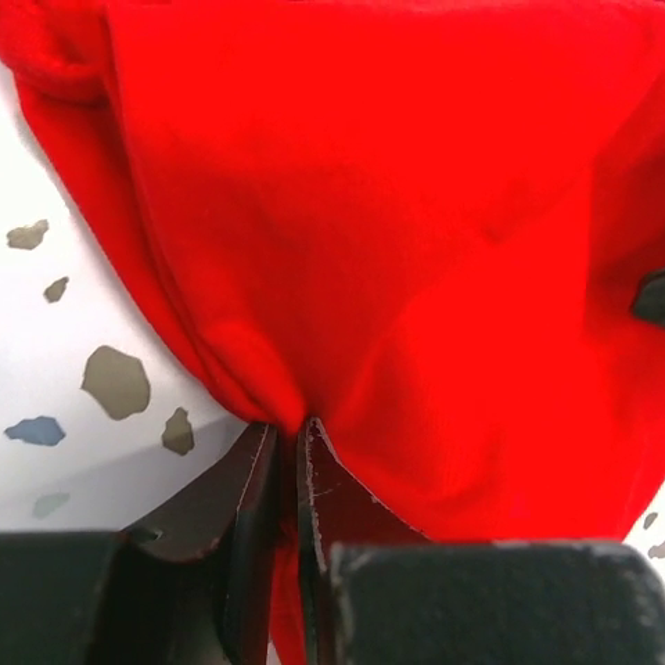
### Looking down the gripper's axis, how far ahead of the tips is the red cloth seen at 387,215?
0.012 m

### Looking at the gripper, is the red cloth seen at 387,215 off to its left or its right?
Right

